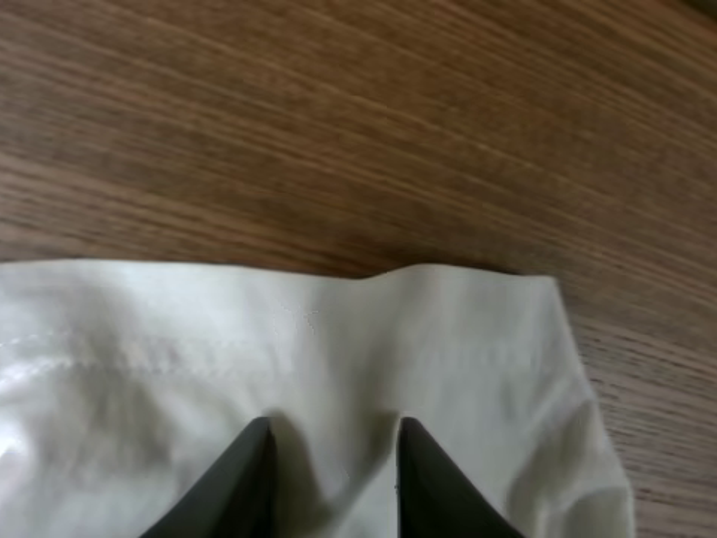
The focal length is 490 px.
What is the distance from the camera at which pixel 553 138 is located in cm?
12.7

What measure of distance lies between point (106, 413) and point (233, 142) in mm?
59

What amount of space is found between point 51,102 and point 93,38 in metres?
0.015

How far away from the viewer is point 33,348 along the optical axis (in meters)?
0.087

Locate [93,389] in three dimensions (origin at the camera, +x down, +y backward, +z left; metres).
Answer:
(0.023, -0.090, 0.051)

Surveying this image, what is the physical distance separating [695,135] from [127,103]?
0.151 m

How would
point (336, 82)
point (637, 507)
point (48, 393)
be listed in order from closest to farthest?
1. point (48, 393)
2. point (336, 82)
3. point (637, 507)

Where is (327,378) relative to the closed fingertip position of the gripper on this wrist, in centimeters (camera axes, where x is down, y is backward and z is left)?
(-1.0, -0.9, 0.2)

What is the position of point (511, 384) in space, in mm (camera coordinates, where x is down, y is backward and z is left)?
(28, -119, -37)

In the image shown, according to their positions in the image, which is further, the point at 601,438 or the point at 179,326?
the point at 601,438

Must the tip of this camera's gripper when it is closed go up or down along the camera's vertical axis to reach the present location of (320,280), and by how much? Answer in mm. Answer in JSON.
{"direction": "up", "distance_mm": 32}

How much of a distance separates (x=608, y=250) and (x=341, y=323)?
7.7cm

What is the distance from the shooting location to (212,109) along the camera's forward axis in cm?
10.0

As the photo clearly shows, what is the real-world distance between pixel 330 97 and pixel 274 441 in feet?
0.246

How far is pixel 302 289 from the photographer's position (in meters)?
0.103

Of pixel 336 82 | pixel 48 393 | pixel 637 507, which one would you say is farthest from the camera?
pixel 637 507

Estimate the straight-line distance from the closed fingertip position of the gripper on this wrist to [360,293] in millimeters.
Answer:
31

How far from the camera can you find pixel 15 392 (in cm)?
8.6

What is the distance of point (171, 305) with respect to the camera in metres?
0.095

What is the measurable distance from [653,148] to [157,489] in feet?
0.495

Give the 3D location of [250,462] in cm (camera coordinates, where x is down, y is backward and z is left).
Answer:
(3.0, -7.3, 1.7)

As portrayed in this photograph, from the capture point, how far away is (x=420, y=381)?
0.111 metres

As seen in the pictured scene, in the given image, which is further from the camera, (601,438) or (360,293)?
(601,438)

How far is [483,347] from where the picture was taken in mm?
116

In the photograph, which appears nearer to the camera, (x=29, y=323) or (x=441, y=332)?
(x=29, y=323)

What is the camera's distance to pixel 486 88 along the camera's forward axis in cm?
12.1

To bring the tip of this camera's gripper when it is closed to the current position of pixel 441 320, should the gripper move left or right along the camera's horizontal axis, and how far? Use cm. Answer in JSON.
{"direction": "right", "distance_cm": 2.3}
